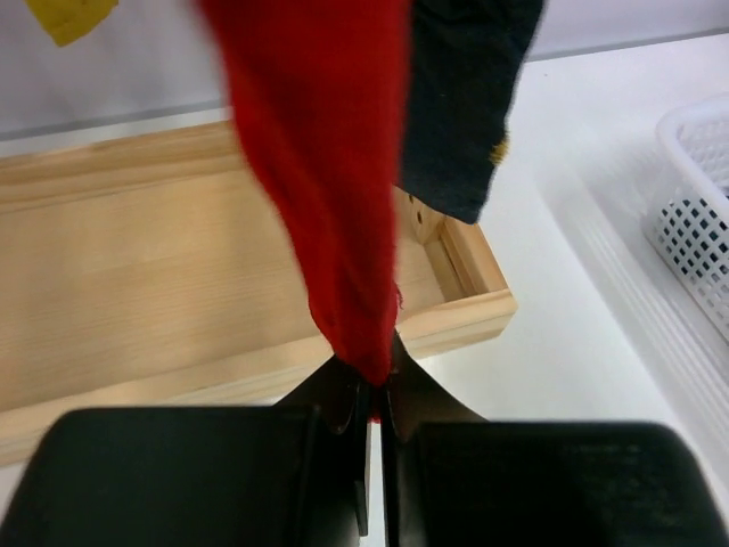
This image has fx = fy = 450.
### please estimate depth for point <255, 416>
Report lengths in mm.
35 mm.

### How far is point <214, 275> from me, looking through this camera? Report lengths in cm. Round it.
36 cm.

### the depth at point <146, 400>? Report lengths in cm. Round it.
26 cm.

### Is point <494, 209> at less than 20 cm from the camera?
No.

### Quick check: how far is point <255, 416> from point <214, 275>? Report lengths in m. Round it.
0.35 m.

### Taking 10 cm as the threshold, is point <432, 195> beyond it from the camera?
Yes.

